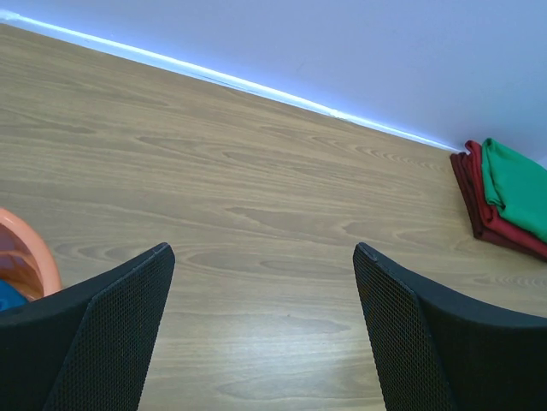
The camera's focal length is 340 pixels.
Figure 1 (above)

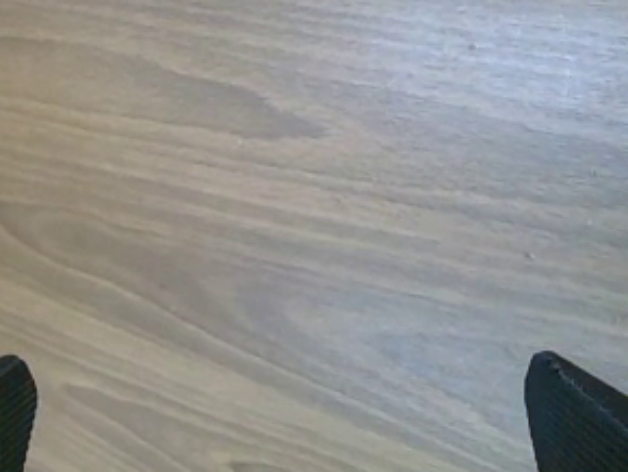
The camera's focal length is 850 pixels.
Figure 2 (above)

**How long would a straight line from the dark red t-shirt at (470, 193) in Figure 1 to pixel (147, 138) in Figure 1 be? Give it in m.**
The distance is about 0.617 metres.

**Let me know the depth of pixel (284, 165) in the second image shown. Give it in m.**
That's 0.298 metres.

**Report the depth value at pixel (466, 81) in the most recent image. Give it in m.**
The depth is 0.256 metres.

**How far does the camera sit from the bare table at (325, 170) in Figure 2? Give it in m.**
It's roughly 0.288 metres from the lens.

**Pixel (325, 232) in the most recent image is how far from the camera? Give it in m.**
Depth: 0.290 metres.

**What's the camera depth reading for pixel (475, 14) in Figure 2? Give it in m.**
Around 0.254 metres.

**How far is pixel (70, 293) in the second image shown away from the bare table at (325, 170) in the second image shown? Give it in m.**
approx 0.145 metres

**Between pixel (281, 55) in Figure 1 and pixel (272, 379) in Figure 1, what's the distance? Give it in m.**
Approximately 0.483 metres.

